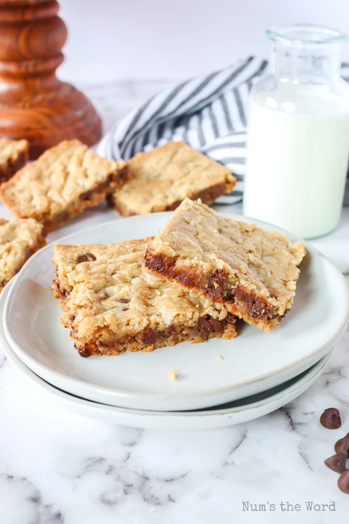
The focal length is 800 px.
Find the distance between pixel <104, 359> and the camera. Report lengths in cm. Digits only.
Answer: 41.3
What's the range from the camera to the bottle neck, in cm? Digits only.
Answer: 51.7
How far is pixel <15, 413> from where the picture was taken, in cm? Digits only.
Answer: 40.7
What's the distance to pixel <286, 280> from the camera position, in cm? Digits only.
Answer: 43.8
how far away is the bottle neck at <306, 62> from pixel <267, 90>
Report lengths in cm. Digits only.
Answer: 3.1
